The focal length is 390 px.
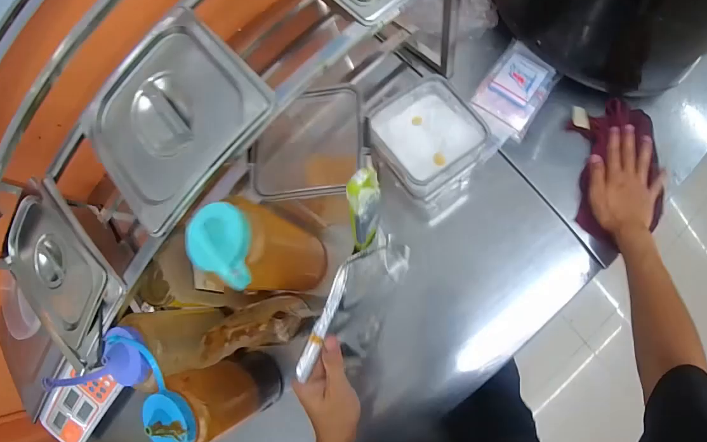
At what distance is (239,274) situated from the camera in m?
0.314

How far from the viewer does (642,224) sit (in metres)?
0.394

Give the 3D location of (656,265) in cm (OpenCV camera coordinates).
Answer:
(34.8, 4.3, 35.2)

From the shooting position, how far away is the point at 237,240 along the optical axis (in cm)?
31.4

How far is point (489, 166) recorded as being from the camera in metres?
0.503

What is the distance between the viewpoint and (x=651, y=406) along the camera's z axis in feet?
0.838

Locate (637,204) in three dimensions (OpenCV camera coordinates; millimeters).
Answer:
(367, -33, 414)

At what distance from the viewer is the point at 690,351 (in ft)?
0.877

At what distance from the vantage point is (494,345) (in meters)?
0.948

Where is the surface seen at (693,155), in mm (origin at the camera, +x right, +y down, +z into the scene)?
(524, -127, 439)

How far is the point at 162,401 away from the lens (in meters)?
0.304

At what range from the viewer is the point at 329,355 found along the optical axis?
0.381m
